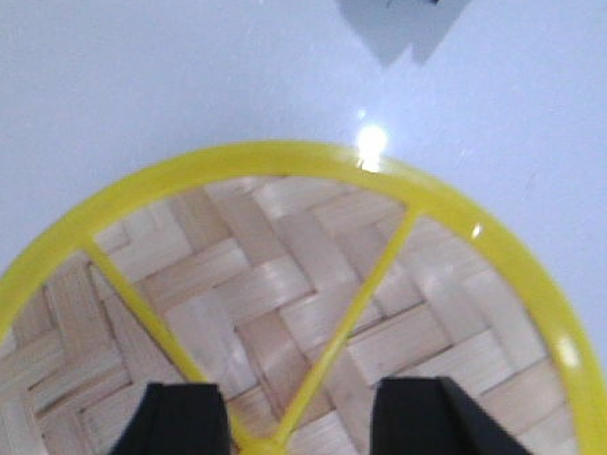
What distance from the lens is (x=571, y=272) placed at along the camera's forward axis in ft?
1.187

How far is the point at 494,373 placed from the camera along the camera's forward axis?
0.201m

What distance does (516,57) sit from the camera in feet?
1.322

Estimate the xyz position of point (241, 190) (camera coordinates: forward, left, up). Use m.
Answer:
(0.219, 0.021, 0.012)

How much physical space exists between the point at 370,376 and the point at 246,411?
3.8 cm

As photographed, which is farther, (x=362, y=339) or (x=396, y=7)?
(x=396, y=7)

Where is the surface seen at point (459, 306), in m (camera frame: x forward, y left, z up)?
(0.209, -0.049, -0.025)

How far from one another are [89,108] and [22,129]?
0.040 meters

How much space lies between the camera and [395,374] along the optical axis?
0.197m

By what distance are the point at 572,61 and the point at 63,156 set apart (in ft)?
0.993

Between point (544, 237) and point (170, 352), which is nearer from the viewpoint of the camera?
point (170, 352)

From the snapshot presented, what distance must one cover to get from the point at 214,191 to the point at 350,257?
5.0 centimetres

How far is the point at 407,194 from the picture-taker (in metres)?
0.226

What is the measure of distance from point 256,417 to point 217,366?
0.019 m

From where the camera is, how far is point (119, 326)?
0.663 ft

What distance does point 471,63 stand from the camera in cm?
40.2

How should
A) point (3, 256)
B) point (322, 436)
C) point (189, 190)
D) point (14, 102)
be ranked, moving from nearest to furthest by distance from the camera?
point (322, 436)
point (189, 190)
point (3, 256)
point (14, 102)

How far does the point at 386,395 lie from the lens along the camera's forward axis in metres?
0.107

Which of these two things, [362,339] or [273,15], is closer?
[362,339]

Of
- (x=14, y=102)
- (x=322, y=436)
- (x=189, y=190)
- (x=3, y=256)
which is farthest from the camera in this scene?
(x=14, y=102)

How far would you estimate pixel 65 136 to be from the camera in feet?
1.257

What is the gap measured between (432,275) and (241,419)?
0.246ft

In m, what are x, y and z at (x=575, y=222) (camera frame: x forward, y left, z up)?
(0.371, -0.150, 0.002)
